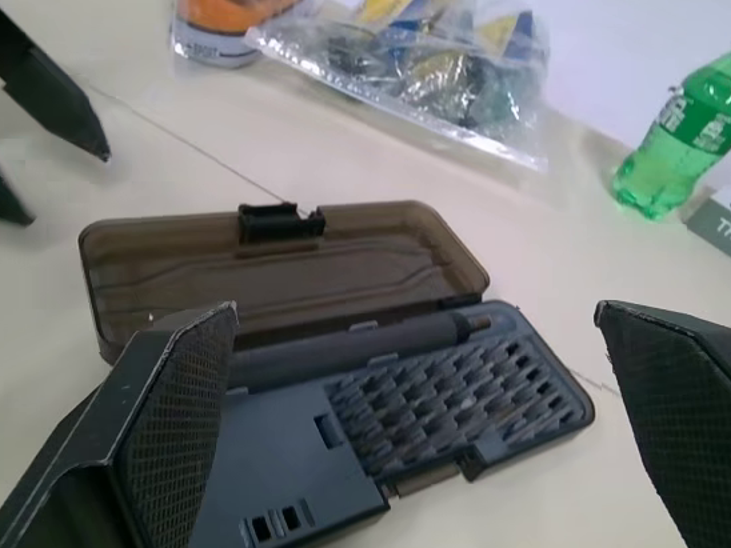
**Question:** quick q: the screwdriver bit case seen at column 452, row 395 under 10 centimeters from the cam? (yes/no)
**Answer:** No

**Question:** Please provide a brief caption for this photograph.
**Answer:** Open screwdriver bit case on a pale tabletop

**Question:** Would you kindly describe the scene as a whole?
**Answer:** An open tool case with a translucent brown lid lies on a pale surface, with a dark screwdriver handle and rows of bits inside it. Behind it are a clear plastic bag with colourful contents, part of an orange container and a green bottle. Dark, textured gripper fingers extend into the view from the sides.

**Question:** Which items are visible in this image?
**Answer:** The image shows an open case holding a screwdriver handle and bits, a green plastic bottle, a clear plastic bag with colourful contents, part of an orange container, part of a grey box, and dark gripper fingers.

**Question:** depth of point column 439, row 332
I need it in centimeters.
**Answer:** 26.8 centimeters

